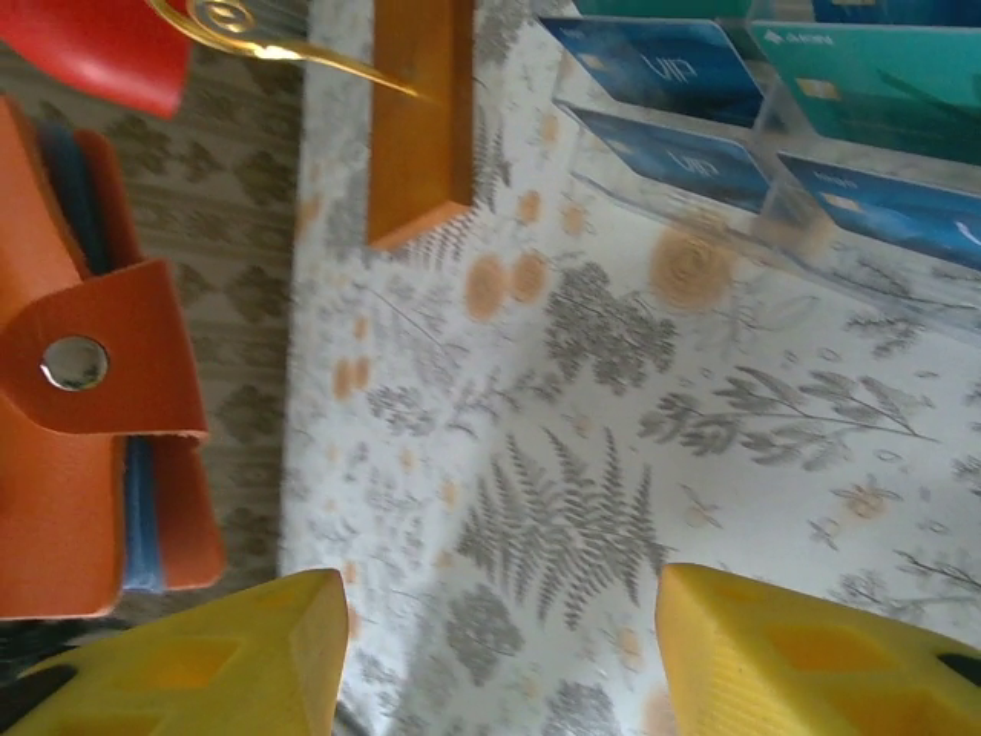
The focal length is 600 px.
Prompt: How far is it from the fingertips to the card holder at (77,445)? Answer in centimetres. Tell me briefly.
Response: Distance from the claw tips to the card holder at (77,445) is estimated at 8.4 centimetres.

